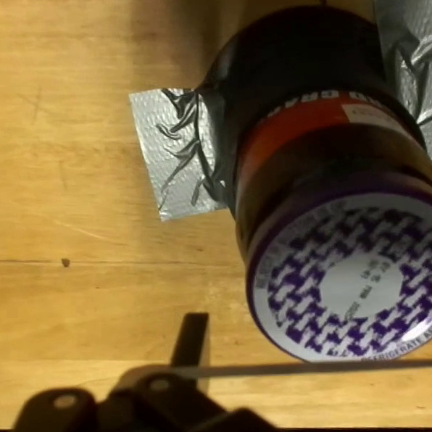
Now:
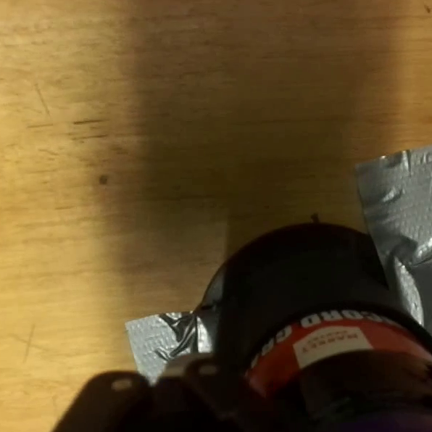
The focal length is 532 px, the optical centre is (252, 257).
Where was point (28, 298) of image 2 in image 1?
[35, 58]
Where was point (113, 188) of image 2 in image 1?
out of view
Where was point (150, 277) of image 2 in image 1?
[154, 48]
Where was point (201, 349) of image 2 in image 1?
[201, 127]
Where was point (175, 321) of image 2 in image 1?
[176, 97]
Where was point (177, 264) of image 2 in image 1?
[182, 37]
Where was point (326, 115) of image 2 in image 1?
out of view
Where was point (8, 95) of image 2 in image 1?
out of view
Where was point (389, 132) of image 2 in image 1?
out of view
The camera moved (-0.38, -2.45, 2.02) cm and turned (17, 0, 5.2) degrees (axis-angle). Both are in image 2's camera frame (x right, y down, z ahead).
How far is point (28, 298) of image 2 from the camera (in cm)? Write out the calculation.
Same point in image 1: (35, 58)
Lens distortion: small
Without the rotation = (35, 58) rotated by (-17, 0, -5.2) degrees = (38, 243)
Shift in y = 243 - 298 = -55 px
Pixels from centre = 243 - 257 = -14 px
Depth = (focal length * move down - pixels from centre * move ahead) / shift = (532 * (-2.45) - (-14) * 2.02) / (-55) = (-1303.4 - (-28.28)) / (-55) = -1275.12 / (-55) = 23.2 cm
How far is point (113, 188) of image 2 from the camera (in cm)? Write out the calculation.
Same point in image 1: out of view, so can't triangulate
Depth: about 22.4 cm
